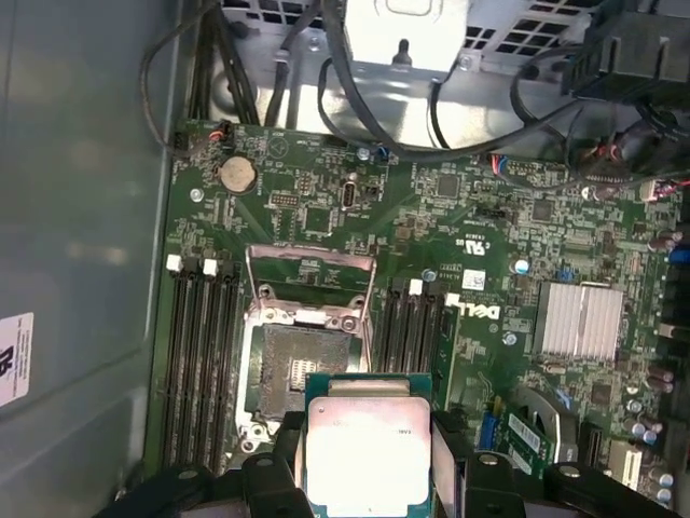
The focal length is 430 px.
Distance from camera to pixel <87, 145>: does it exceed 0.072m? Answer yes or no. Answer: Yes
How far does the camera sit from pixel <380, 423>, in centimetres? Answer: About 14.7cm
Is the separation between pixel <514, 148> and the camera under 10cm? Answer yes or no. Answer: No
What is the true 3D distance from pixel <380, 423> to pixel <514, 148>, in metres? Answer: About 0.195m
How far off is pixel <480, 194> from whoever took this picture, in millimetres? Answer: About 255mm
